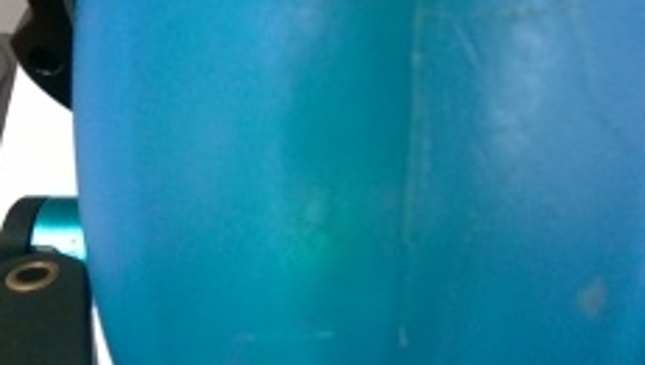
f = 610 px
Tell me which of the point at (127, 59) and the point at (23, 246) is more distant from the lens.
a) the point at (127, 59) b) the point at (23, 246)
=> b)
What is the depth value of the point at (12, 293)?
a) 97 millimeters b) 140 millimeters c) 67 millimeters
=> c)
which one closer to camera, the point at (4, 4) or the point at (171, 185)?
a) the point at (171, 185) b) the point at (4, 4)
=> a)
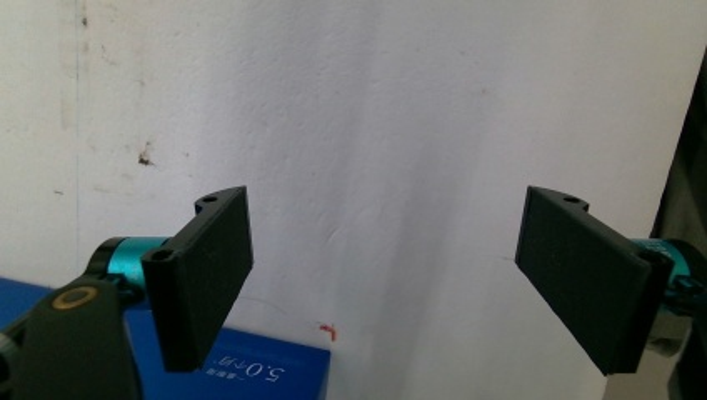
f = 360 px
Tell me which of the point at (477, 159) and the point at (210, 324) is more distant from the lens.
a) the point at (477, 159) b) the point at (210, 324)
=> a)
What is the depth value of the point at (169, 202)?
a) 395 millimeters b) 197 millimeters
=> b)
which one closer to camera, the point at (50, 129) or the point at (494, 20)?
a) the point at (494, 20) b) the point at (50, 129)
=> a)
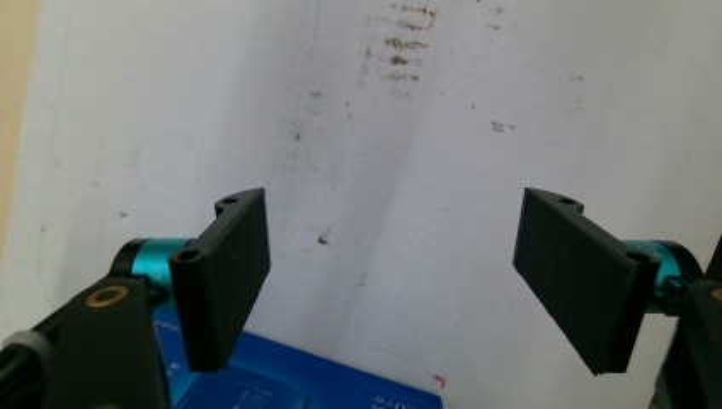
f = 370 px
What is the depth value of the point at (486, 241)?
a) 260 millimeters b) 164 millimeters c) 411 millimeters d) 103 millimeters
=> a)
which one closer to camera, the point at (295, 304) or the point at (312, 392)?
a) the point at (312, 392) b) the point at (295, 304)
=> a)
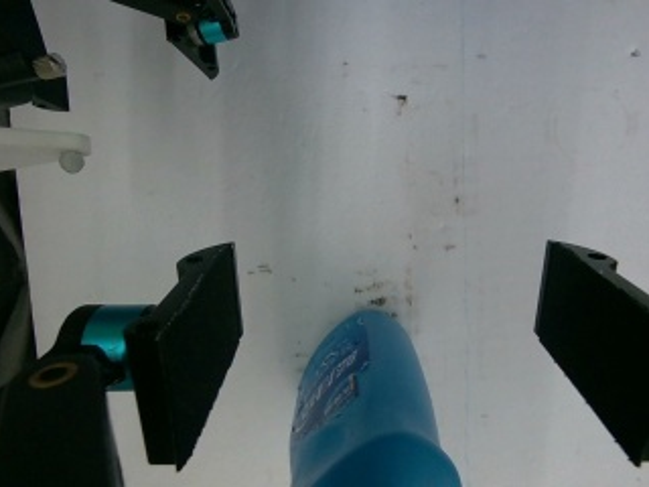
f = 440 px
What is the depth value of the point at (645, 268)?
a) 172 millimeters b) 293 millimeters
=> b)
which one closer to camera, the point at (514, 380) or the point at (351, 437)?
a) the point at (351, 437) b) the point at (514, 380)
=> a)
